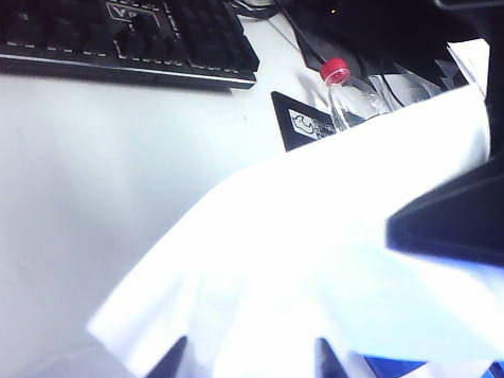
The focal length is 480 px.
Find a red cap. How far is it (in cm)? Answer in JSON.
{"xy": [335, 67], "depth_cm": 54.3}
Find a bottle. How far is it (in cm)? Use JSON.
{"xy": [356, 103], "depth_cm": 57.5}
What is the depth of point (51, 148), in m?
0.299
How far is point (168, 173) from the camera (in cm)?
34.7
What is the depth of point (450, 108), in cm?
16.9
